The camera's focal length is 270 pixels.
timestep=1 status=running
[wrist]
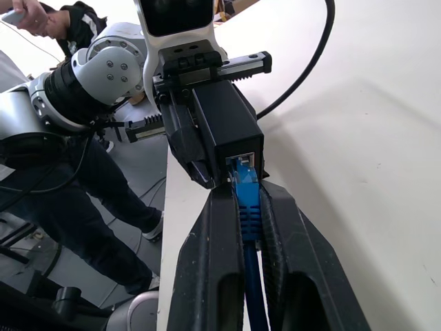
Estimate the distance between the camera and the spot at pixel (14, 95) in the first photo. I'd say 9.9 inches.
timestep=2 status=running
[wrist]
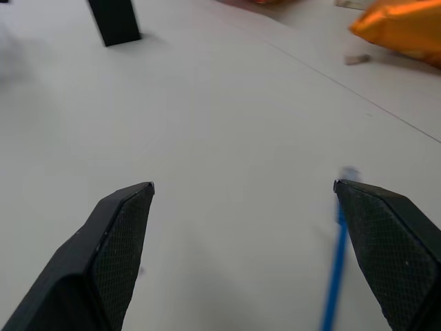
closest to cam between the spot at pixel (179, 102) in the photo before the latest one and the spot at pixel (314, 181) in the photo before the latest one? The spot at pixel (179, 102) in the photo before the latest one is closer.
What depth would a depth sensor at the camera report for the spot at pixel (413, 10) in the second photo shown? Around 9.1 inches.
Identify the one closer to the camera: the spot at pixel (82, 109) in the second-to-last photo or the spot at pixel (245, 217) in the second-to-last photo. The nearer one is the spot at pixel (245, 217) in the second-to-last photo.
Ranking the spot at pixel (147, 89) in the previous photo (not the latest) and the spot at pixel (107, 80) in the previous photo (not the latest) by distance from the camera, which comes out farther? The more distant is the spot at pixel (107, 80) in the previous photo (not the latest).
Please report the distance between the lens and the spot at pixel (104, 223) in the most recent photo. I'd estimate 2.6 inches.
